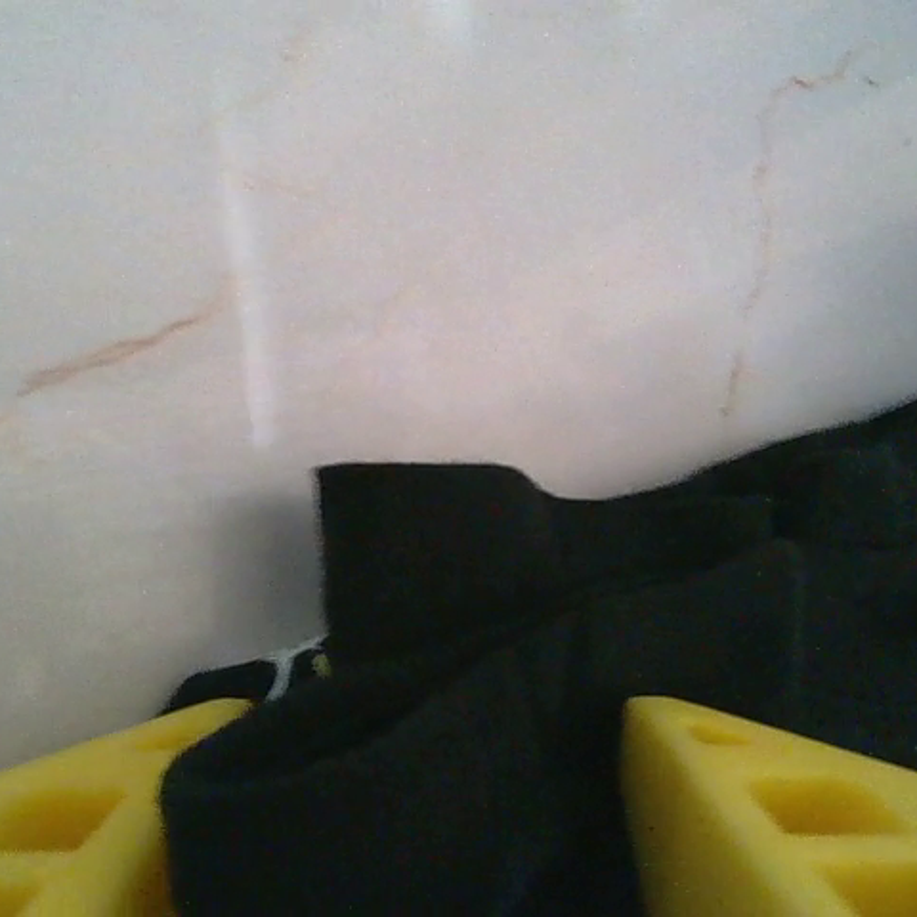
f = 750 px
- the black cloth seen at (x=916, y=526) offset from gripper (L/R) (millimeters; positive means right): 108
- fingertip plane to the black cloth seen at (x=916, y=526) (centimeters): 7.6
